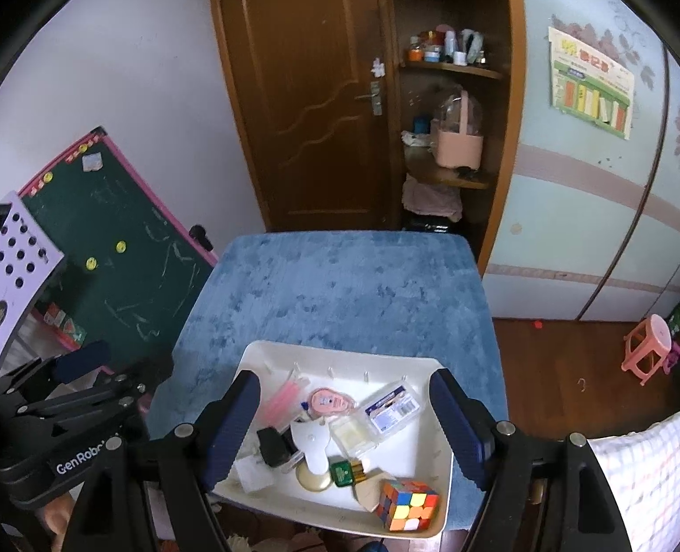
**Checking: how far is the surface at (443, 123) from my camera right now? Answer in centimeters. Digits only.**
82.0

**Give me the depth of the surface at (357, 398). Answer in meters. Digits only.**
0.398

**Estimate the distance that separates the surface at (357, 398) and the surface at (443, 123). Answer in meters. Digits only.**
0.920

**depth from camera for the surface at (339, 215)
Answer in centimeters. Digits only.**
168.1

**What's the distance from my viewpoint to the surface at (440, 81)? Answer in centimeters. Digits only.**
99.8

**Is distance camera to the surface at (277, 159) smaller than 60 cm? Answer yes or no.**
no

